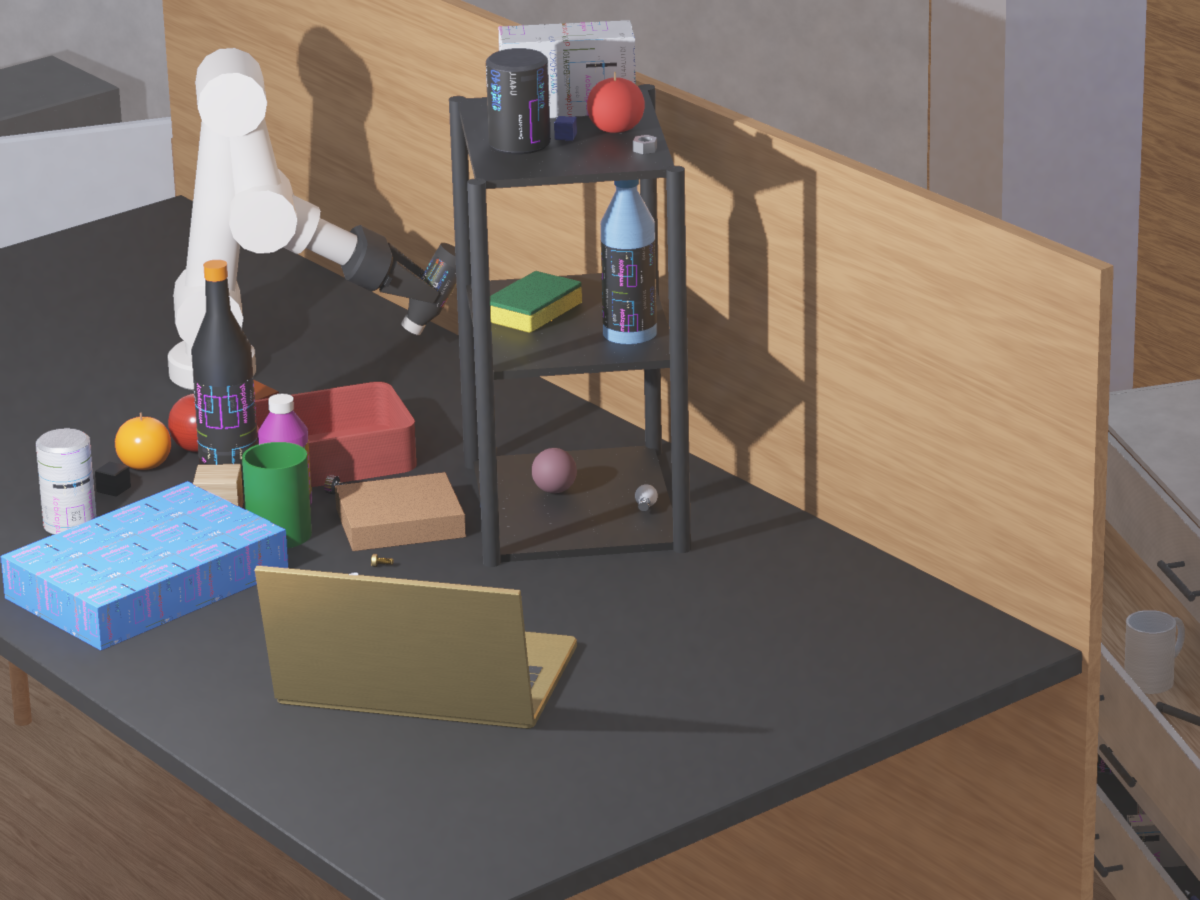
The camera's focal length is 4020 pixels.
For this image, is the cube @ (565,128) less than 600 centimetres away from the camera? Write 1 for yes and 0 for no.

1

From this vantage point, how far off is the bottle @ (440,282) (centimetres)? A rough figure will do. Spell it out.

Five hundred forty centimetres.

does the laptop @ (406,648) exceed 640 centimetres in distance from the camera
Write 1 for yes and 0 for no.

0

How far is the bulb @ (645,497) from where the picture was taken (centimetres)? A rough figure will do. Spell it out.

Five hundred centimetres.

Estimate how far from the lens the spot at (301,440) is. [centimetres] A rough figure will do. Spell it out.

Five hundred two centimetres.

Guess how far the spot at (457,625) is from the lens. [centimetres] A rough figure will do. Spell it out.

Four hundred forty-seven centimetres.

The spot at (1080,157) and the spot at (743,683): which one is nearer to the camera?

The spot at (743,683).

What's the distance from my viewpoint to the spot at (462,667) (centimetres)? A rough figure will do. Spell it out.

Four hundred fifty centimetres.

